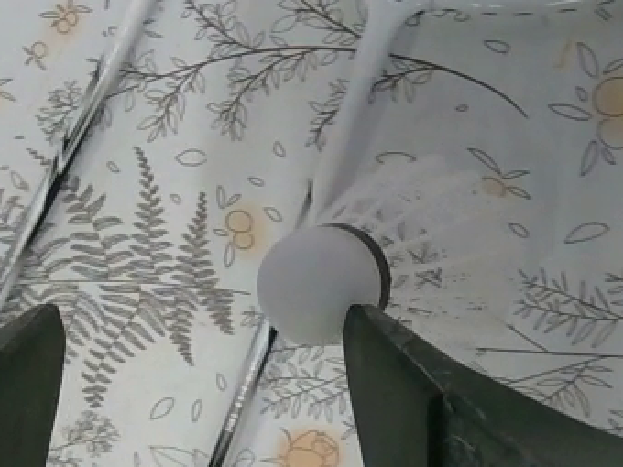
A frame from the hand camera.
**How far forward along the gripper's axis does the racket shaft at (356, 96) sit relative to the gripper's fingertips? I need it in cm.**
8.3

**Robot, is the shuttlecock at (321, 288) under 2 centimeters from your finger tips? Answer yes or no.**
no

**Side offset from my fingertips to the racket shaft at (356, 96)? I need it in cm. Count left as positive.**
-4.5

